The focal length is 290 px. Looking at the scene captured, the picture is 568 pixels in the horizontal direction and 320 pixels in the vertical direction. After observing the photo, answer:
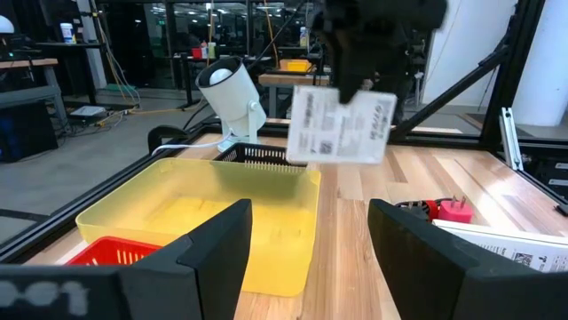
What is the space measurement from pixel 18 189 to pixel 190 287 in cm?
329.4

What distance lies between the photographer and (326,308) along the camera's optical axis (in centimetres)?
28.1

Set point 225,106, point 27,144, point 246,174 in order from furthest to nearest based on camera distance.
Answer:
1. point 27,144
2. point 225,106
3. point 246,174

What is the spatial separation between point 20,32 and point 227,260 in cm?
492.9

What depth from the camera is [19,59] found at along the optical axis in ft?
10.534

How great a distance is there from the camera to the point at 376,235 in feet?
0.322

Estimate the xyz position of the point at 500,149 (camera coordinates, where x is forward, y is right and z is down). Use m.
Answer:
(0.701, 0.528, -0.033)

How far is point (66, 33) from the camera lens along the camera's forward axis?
11.830ft

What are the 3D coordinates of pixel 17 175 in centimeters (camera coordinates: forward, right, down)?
(267.3, -253.0, 11.4)

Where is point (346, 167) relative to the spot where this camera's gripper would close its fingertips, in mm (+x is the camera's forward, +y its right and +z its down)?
(493, 115, -10)

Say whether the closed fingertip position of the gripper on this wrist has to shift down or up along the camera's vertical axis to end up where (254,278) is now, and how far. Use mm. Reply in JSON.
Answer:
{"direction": "down", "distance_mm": 95}

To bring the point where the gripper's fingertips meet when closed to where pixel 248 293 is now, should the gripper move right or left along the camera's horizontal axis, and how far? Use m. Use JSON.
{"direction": "left", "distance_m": 0.049}

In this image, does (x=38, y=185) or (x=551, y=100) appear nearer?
(x=38, y=185)

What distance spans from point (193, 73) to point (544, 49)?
474.7 cm

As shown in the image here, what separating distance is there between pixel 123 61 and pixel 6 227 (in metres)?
3.500

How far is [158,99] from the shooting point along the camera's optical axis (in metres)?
5.123

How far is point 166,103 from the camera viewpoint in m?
5.035

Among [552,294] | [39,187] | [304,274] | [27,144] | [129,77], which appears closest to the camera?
[552,294]

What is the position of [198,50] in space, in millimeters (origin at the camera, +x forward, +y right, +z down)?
(4155, -1280, -1639)

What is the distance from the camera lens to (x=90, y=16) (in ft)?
12.723

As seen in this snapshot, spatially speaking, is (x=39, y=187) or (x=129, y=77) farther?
(x=129, y=77)

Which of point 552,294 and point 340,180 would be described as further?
point 340,180

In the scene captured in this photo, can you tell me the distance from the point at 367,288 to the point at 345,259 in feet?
0.157

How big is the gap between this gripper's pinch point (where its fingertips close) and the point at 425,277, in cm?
4.7

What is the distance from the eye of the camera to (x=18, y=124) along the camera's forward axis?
2.900 meters

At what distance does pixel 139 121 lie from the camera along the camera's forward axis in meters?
4.432

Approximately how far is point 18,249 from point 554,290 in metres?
0.463
